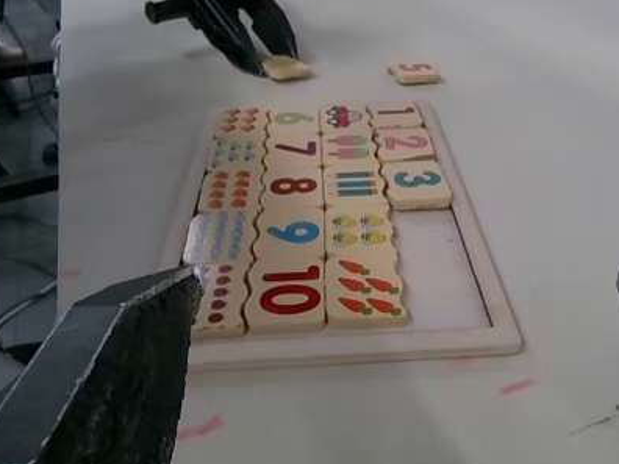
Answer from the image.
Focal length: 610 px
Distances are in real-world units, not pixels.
Input: what is distance between the spot at pixel 296,450 and the spot at pixel 99,374
Round it.
Output: 12 centimetres.
Input: Depth estimate for the spot at pixel 410,389, please. Round it.
Output: 19 centimetres.
Input: Compute the depth of the spot at pixel 99,374 in camera coordinates. Round it.
Output: 7 centimetres.
Input: what is distance between the spot at pixel 410,389 and the spot at pixel 347,135
Round it.
Output: 18 centimetres.
